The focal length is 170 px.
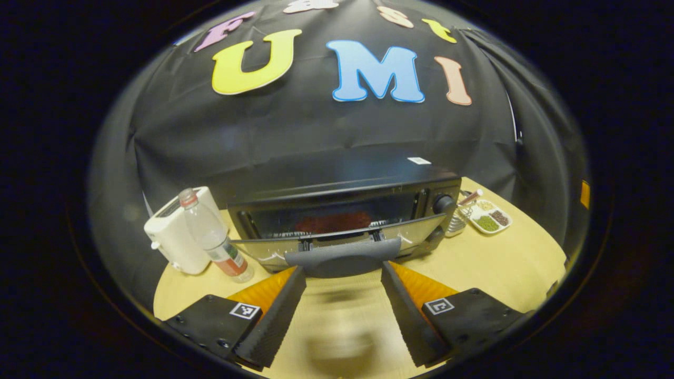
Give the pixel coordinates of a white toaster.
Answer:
(174,233)

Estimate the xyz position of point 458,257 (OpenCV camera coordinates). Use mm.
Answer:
(269, 164, 274)

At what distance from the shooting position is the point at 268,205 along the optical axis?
20.2 cm

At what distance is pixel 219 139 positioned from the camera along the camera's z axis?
442 millimetres

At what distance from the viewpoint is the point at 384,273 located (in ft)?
0.44

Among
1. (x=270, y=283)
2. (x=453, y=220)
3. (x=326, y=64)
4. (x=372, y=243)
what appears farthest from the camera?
(x=326, y=64)

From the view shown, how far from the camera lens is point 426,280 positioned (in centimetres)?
9.6

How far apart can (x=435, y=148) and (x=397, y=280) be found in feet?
2.10

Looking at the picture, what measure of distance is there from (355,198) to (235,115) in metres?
0.50

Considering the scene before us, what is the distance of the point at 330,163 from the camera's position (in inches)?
12.38

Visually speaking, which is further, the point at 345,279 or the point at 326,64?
the point at 326,64

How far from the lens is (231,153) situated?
0.47m

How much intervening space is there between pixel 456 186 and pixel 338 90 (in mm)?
460

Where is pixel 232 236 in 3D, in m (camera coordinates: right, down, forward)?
(-0.316, 0.152, 0.423)

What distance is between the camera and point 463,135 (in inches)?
21.91

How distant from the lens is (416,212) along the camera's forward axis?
24.3 cm

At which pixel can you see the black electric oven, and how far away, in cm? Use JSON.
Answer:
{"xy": [348, 195], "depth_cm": 20.5}

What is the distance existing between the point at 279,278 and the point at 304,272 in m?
0.04

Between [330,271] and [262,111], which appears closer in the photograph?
[330,271]

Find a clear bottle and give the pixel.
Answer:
(213, 236)
